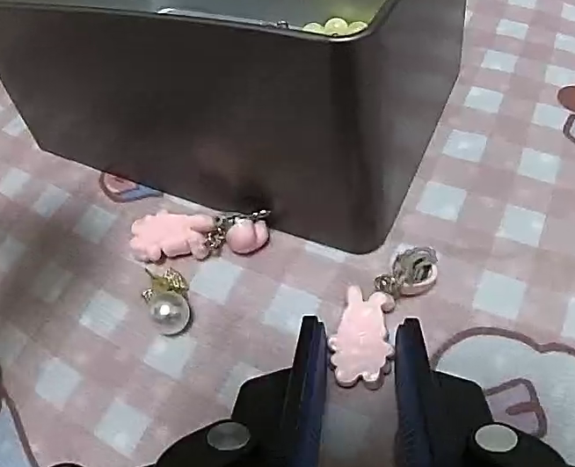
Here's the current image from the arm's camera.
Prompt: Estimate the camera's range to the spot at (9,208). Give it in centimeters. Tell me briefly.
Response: Approximately 17.6 cm.

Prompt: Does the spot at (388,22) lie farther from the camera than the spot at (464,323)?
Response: no

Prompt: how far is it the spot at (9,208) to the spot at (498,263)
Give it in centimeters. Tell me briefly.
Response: I'd say 16.1 cm.

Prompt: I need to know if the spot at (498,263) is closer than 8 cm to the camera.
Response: no

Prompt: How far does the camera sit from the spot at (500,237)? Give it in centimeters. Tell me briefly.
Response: Close to 14.0 cm.

